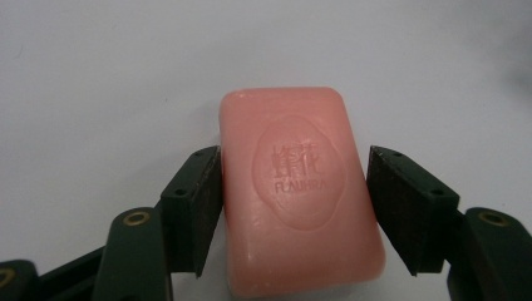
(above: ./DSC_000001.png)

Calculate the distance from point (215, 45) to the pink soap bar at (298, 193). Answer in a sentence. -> The distance is about 11.0 cm.
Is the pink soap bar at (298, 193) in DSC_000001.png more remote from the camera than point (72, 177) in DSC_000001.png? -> no
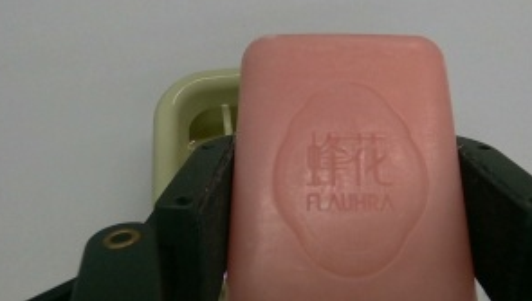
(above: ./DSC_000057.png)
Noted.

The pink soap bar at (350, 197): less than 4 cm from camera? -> no
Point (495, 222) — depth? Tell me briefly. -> About 7.2 cm from the camera.
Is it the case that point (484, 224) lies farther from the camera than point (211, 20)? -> no
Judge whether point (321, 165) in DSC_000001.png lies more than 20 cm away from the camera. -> no
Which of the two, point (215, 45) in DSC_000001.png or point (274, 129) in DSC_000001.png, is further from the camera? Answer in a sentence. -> The more distant is point (215, 45) in DSC_000001.png.
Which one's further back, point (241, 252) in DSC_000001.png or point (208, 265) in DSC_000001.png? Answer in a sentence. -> That's point (208, 265) in DSC_000001.png.
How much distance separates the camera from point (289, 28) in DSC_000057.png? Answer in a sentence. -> It's 20.0 cm away.
